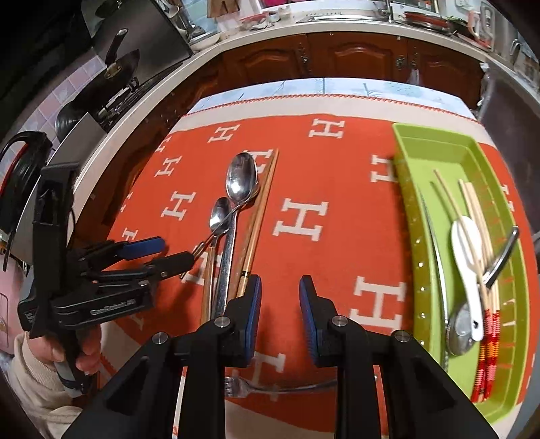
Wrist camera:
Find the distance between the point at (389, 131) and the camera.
Approximately 23.4 centimetres.

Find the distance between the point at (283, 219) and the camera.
Approximately 21.0 centimetres.

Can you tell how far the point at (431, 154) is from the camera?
Approximately 18.9 centimetres.

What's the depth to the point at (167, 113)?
Approximately 46.7 centimetres.

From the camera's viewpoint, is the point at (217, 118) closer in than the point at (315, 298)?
No.

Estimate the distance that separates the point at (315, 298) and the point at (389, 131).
Approximately 25.8 centimetres.

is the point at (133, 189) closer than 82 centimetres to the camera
Yes.

